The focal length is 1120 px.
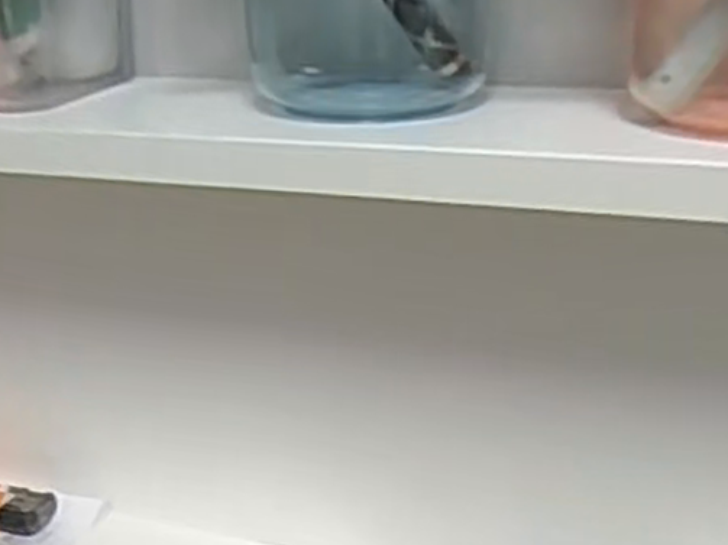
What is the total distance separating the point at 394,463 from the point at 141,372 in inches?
6.34

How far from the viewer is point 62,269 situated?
0.603 m

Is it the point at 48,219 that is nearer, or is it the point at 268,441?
the point at 48,219

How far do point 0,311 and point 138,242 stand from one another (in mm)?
86

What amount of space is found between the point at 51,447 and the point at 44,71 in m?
0.293

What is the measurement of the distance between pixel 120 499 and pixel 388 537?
0.164m

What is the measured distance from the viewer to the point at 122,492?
65.0cm

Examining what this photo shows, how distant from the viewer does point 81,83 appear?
413 mm

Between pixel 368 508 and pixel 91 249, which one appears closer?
pixel 91 249

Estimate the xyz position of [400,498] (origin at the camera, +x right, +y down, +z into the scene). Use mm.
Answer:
(21, 136, 678)

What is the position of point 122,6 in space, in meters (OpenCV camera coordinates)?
(-0.093, -0.102, 0.428)

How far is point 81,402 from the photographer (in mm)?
631

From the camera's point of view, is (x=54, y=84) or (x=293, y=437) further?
(x=293, y=437)

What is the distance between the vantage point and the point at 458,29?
39.4 cm

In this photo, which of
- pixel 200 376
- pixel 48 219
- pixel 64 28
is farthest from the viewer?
pixel 200 376

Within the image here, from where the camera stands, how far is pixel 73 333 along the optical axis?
0.617m

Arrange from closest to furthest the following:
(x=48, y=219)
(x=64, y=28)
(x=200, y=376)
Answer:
(x=64, y=28) < (x=48, y=219) < (x=200, y=376)

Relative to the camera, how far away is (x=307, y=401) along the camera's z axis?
0.671 meters

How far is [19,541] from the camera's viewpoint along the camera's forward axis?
1.536ft

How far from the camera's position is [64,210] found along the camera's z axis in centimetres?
59.2

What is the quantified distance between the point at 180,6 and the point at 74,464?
307 millimetres

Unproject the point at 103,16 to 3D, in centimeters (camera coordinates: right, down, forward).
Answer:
(-9.8, -9.6, 41.8)

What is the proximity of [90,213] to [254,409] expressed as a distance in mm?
157
